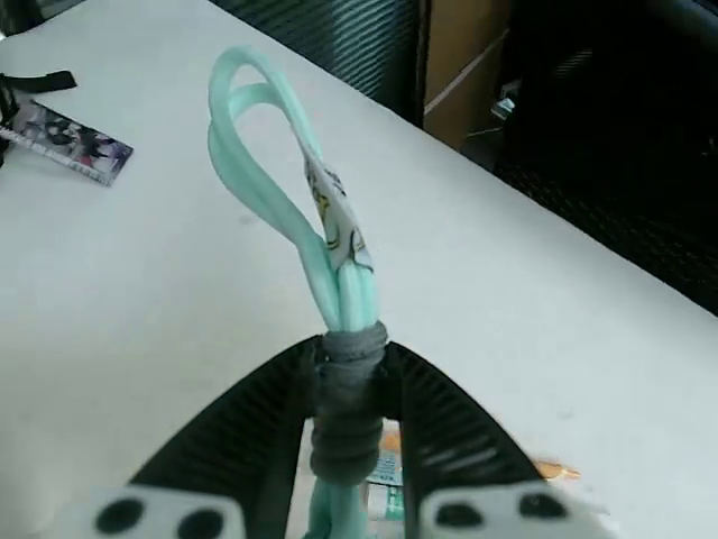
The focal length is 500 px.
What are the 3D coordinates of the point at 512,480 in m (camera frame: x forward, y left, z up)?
(0.083, -0.023, -0.034)

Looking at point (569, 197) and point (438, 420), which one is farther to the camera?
point (569, 197)

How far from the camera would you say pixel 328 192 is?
0.428 ft

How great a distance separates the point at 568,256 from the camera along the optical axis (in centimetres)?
47.0

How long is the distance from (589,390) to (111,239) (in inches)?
16.15

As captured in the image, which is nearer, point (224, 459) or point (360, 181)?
point (224, 459)

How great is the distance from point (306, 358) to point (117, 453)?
0.285 metres

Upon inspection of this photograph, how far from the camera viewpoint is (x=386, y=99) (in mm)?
1186

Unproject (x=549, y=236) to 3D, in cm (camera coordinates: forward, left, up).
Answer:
(48.0, -17.0, 3.2)

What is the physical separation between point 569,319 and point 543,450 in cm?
11.8

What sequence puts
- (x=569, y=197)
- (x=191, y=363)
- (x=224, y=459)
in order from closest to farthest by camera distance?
1. (x=224, y=459)
2. (x=191, y=363)
3. (x=569, y=197)

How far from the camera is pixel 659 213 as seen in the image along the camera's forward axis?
0.597 metres

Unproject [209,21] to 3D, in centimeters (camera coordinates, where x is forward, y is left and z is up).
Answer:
(58.8, 18.6, 28.6)

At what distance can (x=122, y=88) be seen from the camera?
0.520 m

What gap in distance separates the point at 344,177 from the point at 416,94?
0.740 m

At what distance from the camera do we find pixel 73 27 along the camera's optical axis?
1.845 ft

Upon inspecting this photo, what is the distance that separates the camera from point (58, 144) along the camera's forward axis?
44.4 centimetres

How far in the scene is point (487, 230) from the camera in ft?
1.560

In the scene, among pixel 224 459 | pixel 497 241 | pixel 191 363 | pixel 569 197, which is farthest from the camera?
pixel 569 197

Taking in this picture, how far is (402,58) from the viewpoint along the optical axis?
1.127 m

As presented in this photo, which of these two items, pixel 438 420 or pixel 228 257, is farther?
pixel 228 257

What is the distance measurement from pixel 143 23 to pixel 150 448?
0.476 m

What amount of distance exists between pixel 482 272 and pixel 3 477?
0.384 meters
